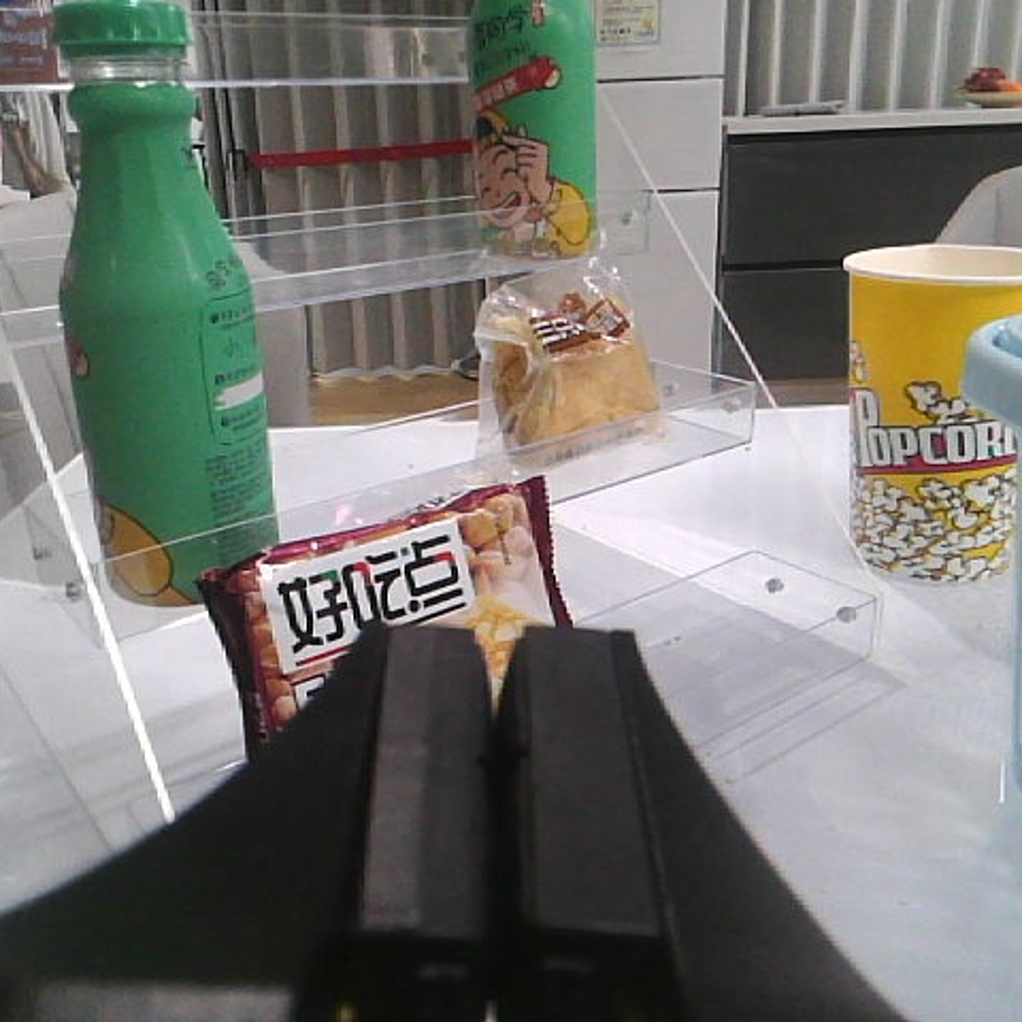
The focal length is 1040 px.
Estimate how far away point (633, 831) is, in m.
0.080
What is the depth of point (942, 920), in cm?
35.7
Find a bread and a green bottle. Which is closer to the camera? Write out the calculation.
Bread: at (567, 373), depth ~ 48.3 cm
Green bottle: at (158, 320), depth ~ 34.9 cm
Comparison: 34.9 < 48.3
Answer: green bottle
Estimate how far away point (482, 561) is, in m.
0.396
